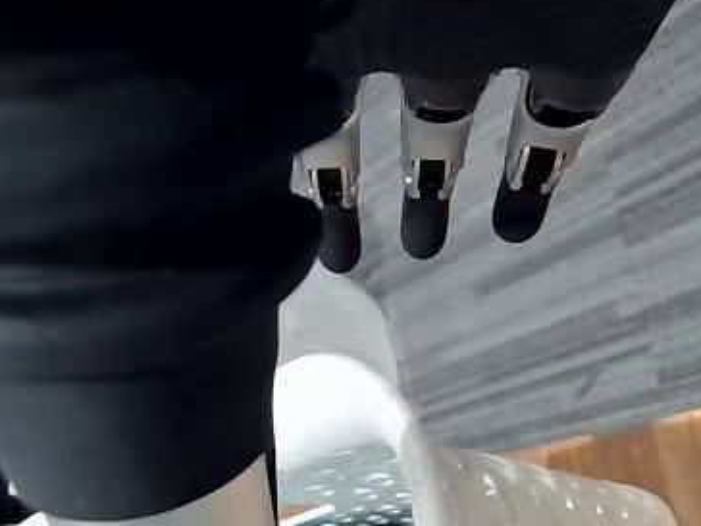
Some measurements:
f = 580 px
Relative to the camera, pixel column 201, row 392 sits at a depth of 54 millimeters.
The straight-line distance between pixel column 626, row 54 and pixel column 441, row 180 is 87 millimeters.
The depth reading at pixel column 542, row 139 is 148 millimeters.
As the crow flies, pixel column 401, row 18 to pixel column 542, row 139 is 91 millimeters.
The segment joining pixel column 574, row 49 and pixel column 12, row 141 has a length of 72 millimeters.
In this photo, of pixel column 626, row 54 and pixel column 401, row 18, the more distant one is pixel column 626, row 54.
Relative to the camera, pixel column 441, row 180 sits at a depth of 181 millimeters.
